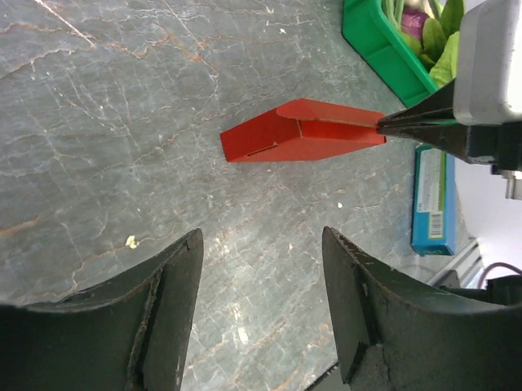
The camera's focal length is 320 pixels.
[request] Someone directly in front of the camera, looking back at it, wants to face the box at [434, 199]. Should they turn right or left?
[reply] left
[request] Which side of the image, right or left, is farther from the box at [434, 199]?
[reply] left
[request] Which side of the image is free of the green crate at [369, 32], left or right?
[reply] left
